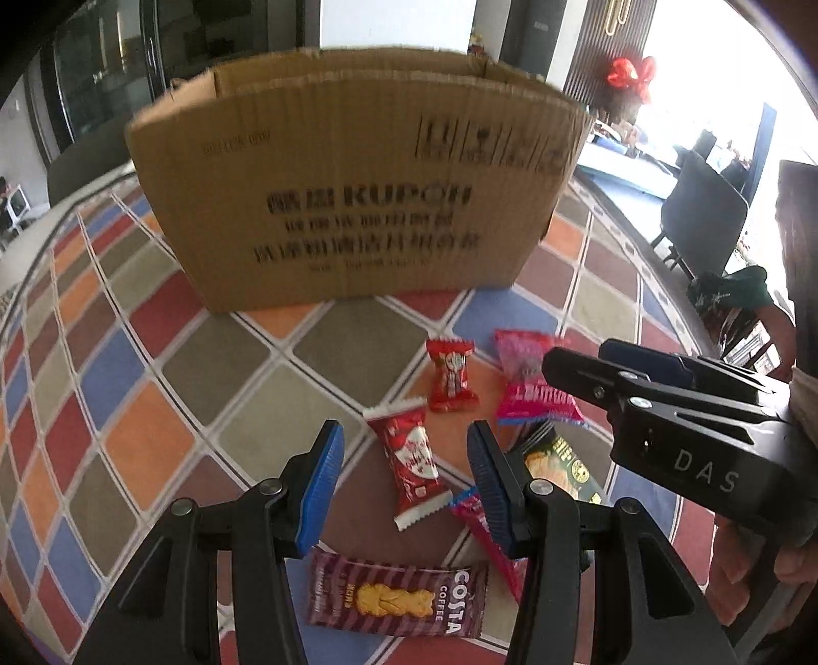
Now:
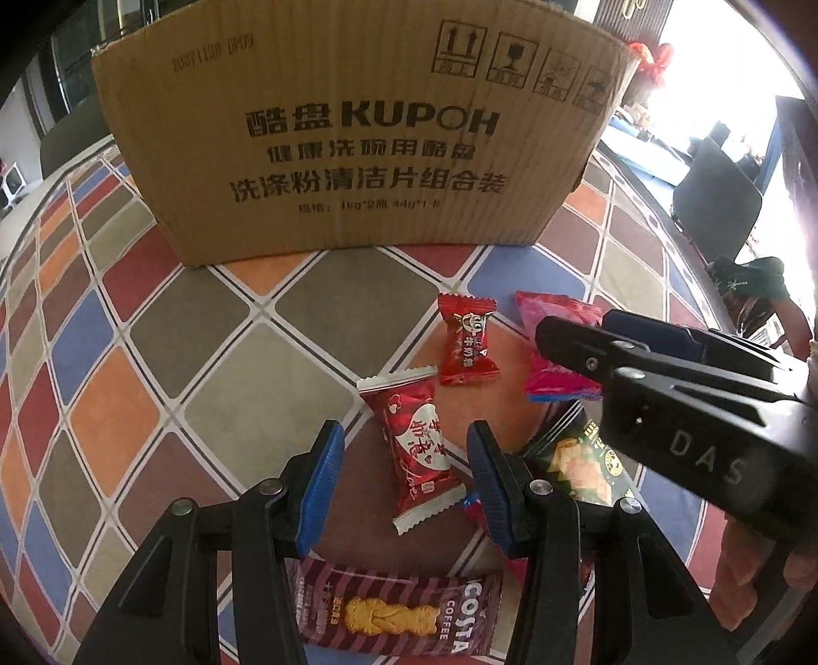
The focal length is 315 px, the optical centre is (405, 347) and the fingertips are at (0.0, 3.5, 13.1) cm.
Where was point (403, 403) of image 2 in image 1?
[399, 427]
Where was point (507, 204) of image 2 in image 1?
[485, 256]
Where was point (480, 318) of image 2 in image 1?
[461, 356]
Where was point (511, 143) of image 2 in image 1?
[484, 209]
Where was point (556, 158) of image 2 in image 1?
[524, 215]
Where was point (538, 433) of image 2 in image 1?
[512, 447]
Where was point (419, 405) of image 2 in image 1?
[413, 428]
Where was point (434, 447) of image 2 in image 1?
[425, 460]
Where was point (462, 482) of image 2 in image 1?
[449, 489]
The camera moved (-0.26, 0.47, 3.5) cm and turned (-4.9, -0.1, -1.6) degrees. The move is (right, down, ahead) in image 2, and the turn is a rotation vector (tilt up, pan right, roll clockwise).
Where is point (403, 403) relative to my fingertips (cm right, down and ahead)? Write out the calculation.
Match in image 1: (399, 427)
Lens distortion: small
With the camera's turn undone = (399, 427) rotated by (4.9, 0.1, 1.6) degrees = (398, 399)
Parallax in x = 398 - 403 = -5 px, too small to triangulate
Depth by eye ≈ 12.1 cm
Right of the camera = (x - centre x) * depth / focal length = (403 - 405) * 12.1 / 315 = -0.1 cm
Down from the camera = (y - centre y) * depth / focal length = (403 - 347) * 12.1 / 315 = 2.2 cm
Offset = (right, down, depth) - fingertips = (-0.1, 2.2, 12.1) - (0.0, 3.5, 13.1) = (-0.1, -1.3, -1.0) cm
Is that point where the fingertips would close? maybe
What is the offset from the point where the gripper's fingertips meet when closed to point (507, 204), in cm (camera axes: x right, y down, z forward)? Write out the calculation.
Match in image 1: (485, 256)
Lens distortion: too large to triangulate
Depth by eye ≈ 15.4 cm
Right of the camera ≈ 5.6 cm
Down from the camera ≈ -7.9 cm
Offset = (right, down, depth) - fingertips = (5.6, -7.9, 15.4) - (0.0, 3.5, 13.1) = (5.6, -11.4, 2.3) cm
Is that point where the fingertips would close? no
